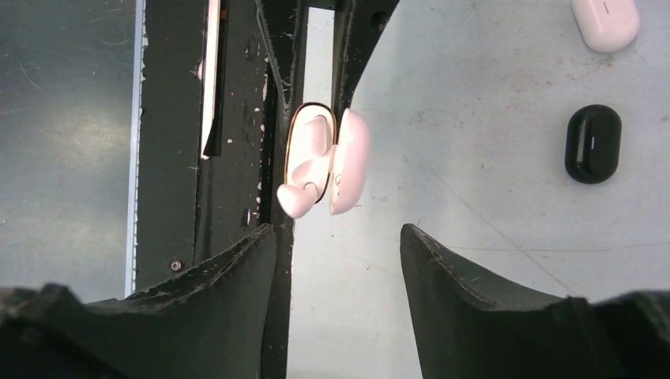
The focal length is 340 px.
Depth-wise, along the approach, the white pill-shaped charging case at pixel (607, 17) lies in front of the fingers by 19.9 cm.
Relative to the gripper, the white pill-shaped charging case at pixel (607, 17) is on the right.
